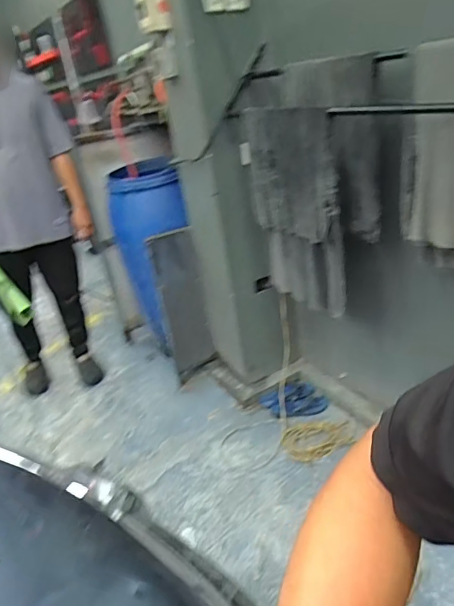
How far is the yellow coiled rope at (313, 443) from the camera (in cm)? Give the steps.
Edges: (281, 445), (353, 435)
Physical size ≈ 27.7 cm
Apparent size = √((353 - 281)² + (445 - 435)²) = 73 px
Focal length ≈ 470 px
Depth = focal length × physical size / apparent size = 470 × 27.7 / 73 = 178.3 cm
